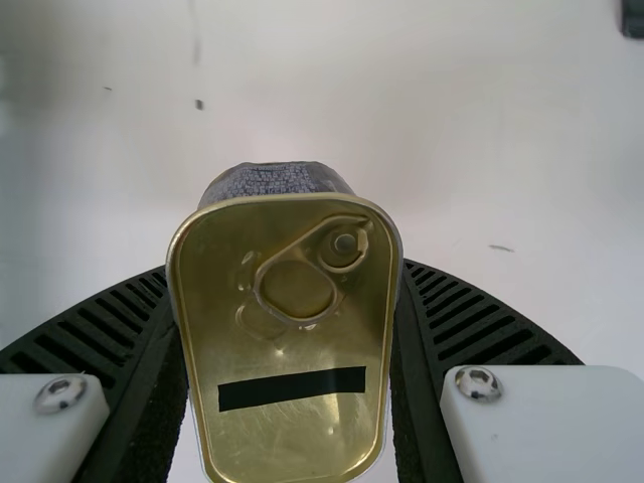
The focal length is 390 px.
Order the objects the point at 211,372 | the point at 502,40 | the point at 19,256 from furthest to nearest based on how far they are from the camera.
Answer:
the point at 502,40 → the point at 19,256 → the point at 211,372

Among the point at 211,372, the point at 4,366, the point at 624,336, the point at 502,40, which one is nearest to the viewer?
the point at 4,366

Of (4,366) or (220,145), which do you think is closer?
(4,366)

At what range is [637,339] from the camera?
36.1cm

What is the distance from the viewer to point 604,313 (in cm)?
35.1

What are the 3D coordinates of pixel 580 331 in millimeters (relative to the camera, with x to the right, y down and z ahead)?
(230, 86, 346)

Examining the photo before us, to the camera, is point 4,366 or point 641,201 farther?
point 641,201

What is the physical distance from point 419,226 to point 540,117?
5.78 inches

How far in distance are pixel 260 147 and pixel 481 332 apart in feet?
0.731

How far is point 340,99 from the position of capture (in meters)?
0.289

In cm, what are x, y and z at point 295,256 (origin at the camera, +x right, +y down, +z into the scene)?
(-0.7, 0.5, 9.8)

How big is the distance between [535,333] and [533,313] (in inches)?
11.40

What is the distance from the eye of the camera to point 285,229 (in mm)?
96

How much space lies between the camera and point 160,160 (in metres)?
0.261

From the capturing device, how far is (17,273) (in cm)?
24.3

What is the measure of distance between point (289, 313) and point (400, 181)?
0.221 meters

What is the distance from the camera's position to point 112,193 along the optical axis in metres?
0.255

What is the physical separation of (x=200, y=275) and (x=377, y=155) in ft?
0.741

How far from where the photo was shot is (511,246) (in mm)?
327

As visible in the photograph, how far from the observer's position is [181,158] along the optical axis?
26.4 cm

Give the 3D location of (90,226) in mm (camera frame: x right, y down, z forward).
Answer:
(-150, -5, 252)

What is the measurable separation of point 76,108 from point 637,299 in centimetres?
48.4

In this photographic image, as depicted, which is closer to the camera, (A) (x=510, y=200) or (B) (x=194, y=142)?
(B) (x=194, y=142)
